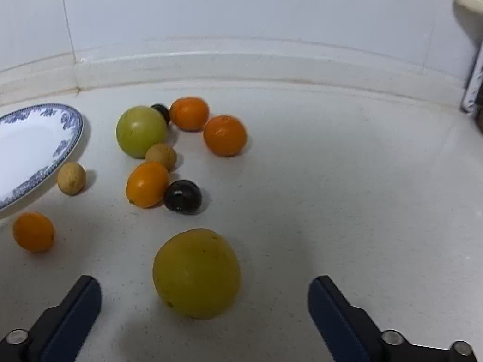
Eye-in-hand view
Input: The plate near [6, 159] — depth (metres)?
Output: ~0.278 metres
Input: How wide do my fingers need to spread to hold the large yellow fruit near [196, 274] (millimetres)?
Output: ~45 millimetres
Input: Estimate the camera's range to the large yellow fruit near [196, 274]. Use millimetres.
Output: ~137 millimetres
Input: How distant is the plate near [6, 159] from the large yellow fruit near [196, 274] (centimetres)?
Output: ~28.4 centimetres
